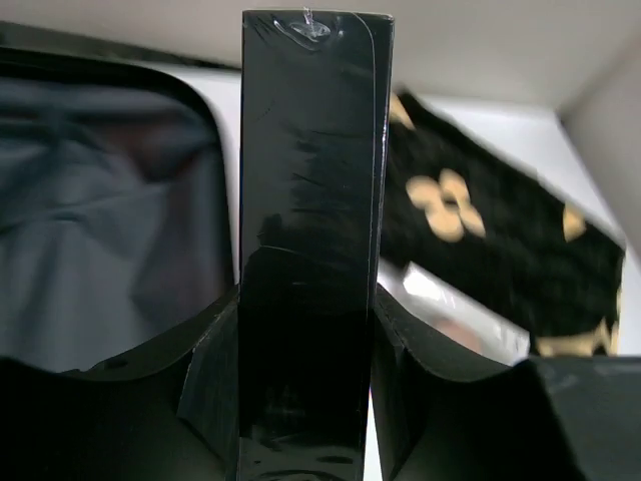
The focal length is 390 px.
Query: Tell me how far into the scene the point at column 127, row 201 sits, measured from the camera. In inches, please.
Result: 15.0
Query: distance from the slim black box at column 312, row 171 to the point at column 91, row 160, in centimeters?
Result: 36.3
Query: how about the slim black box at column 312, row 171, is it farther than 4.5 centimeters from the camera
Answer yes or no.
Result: yes
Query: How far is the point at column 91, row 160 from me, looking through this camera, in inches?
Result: 15.1
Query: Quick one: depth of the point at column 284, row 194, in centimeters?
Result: 10.6
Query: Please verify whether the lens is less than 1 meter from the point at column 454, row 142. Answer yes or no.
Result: yes
